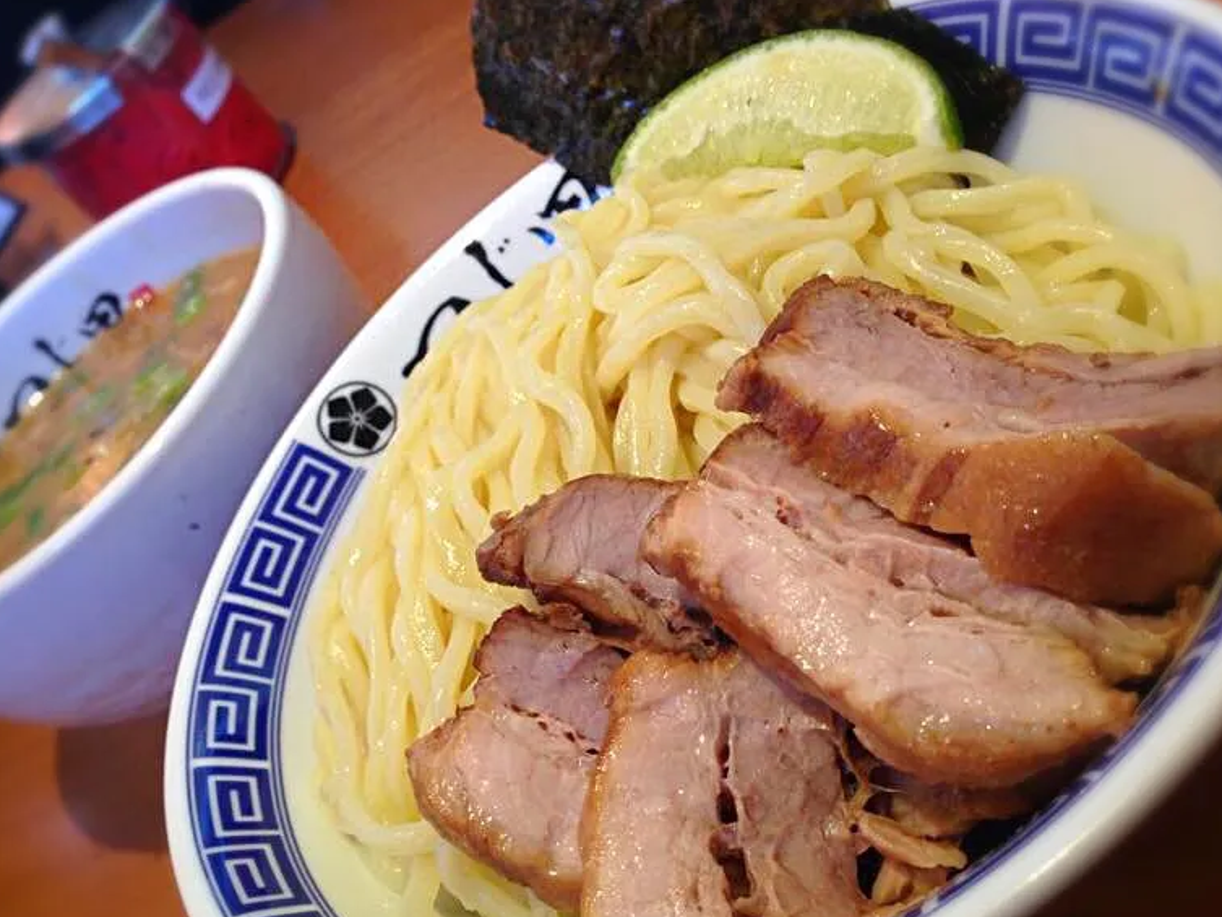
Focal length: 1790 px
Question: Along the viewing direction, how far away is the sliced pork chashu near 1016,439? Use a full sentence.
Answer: The z-distance from the camera to the sliced pork chashu near 1016,439 is 26.1 cm.

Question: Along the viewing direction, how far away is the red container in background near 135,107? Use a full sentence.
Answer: The z-distance from the camera to the red container in background near 135,107 is 52.8 cm.

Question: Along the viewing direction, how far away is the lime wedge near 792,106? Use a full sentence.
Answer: The z-distance from the camera to the lime wedge near 792,106 is 34.4 cm.

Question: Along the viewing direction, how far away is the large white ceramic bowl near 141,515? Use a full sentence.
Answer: The z-distance from the camera to the large white ceramic bowl near 141,515 is 36.6 cm.

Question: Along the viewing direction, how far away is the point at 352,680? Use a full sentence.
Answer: The z-distance from the camera to the point at 352,680 is 35.0 cm.

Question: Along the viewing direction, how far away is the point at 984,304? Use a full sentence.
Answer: The z-distance from the camera to the point at 984,304 is 31.8 cm.

